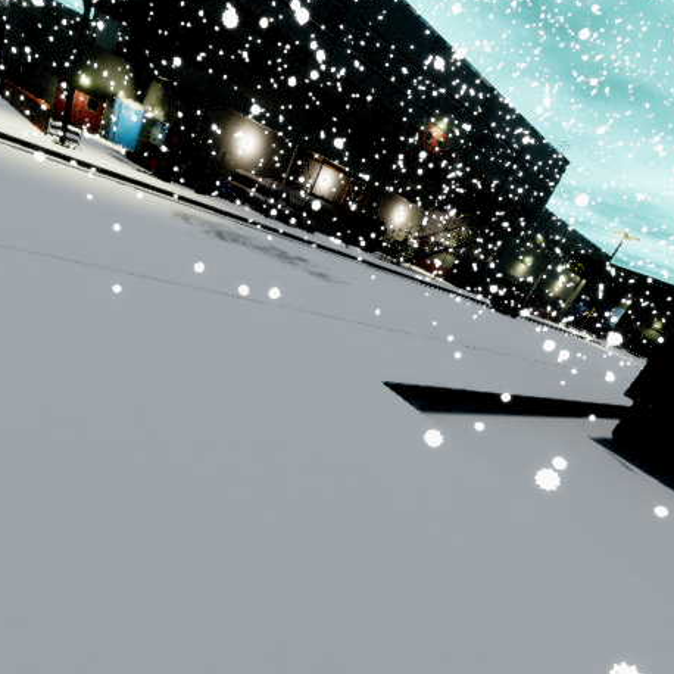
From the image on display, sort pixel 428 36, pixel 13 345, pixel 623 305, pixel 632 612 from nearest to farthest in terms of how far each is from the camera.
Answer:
pixel 13 345
pixel 632 612
pixel 428 36
pixel 623 305

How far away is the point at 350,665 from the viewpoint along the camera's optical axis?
2.09 meters

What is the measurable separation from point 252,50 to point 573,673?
106 feet

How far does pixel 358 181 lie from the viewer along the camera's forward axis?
36.5m

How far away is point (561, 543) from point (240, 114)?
30.1 metres

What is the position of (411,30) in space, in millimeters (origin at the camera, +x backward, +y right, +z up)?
(-34901, 4816, 20644)

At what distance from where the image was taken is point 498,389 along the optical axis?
9.34 metres

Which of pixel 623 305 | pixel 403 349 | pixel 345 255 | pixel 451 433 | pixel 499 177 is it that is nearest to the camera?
pixel 451 433

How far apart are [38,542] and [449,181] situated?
150 ft

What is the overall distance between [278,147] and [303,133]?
6.49ft

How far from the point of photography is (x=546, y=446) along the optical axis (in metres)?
8.87

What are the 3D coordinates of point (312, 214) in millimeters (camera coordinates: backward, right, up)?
(-30610, -1658, 7635)

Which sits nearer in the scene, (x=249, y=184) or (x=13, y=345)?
(x=13, y=345)

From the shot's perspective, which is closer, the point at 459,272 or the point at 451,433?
the point at 451,433

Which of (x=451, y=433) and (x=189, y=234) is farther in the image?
(x=189, y=234)

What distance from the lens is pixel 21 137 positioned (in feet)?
46.5

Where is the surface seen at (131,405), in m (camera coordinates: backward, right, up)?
(-3.26, -1.50, -0.50)

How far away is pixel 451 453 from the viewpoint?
514 centimetres

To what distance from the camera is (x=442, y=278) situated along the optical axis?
39.2 metres

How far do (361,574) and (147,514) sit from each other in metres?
1.28

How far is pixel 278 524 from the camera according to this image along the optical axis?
2780mm

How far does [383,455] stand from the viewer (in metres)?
4.34

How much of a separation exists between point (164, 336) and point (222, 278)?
15.9 feet
